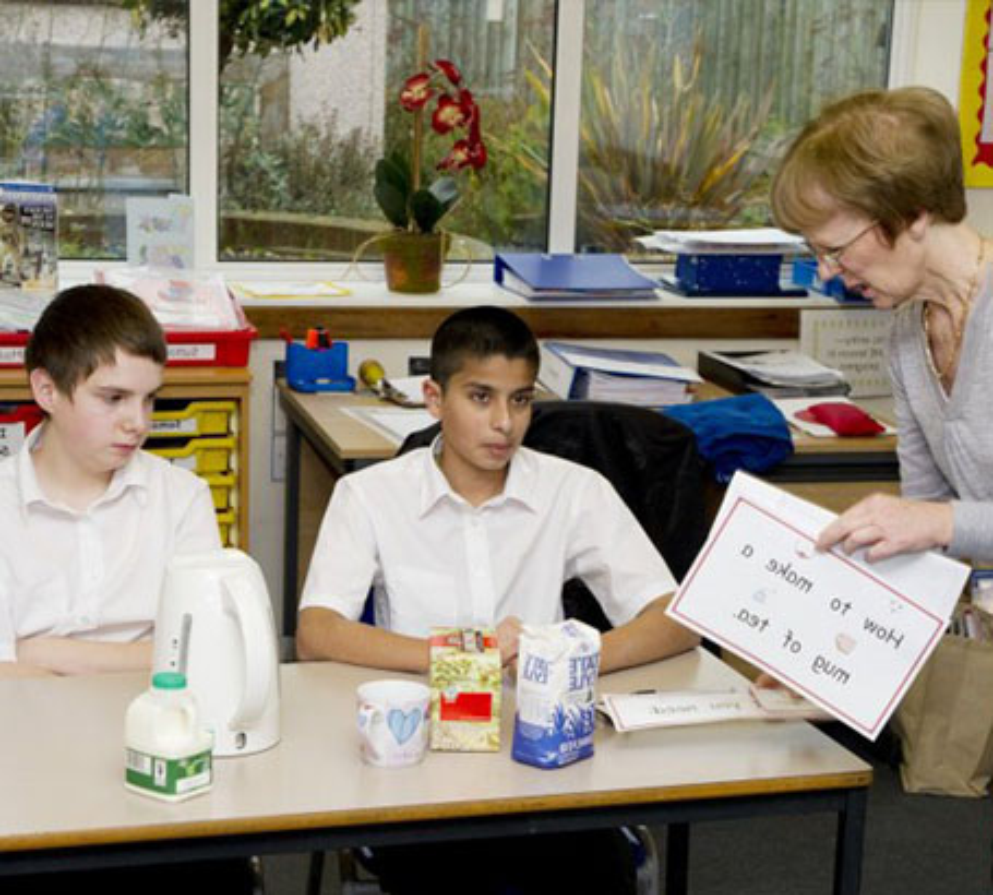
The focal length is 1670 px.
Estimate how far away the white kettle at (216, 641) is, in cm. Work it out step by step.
Edges: (212, 552), (219, 757)
True size ≈ 20.7 cm
Size in pixels = √((219 - 212)² + (757 - 552)²) = 205 px
Distance = focal length × true size / size in pixels = 1670 × 20.7 / 205 = 168.6 cm
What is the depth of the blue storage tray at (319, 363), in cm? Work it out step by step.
Edges: (284, 375), (352, 376)
True size ≈ 14.9 cm
Size in pixels = √((352 - 284)² + (376 - 375)²) = 68 px
Distance = focal length × true size / size in pixels = 1670 × 14.9 / 68 = 365.9 cm
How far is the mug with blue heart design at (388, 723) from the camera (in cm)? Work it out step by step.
Edges: (393, 678), (393, 767)
True size ≈ 9.1 cm
Size in pixels = 767 - 678 = 89 px
Distance = focal length × true size / size in pixels = 1670 × 9.1 / 89 = 170.8 cm
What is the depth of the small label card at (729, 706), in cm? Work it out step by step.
Edges: (599, 711), (802, 698)
True size ≈ 22.6 cm
Size in pixels = √((802 - 599)² + (711 - 698)²) = 203 px
Distance = focal length × true size / size in pixels = 1670 × 22.6 / 203 = 185.9 cm
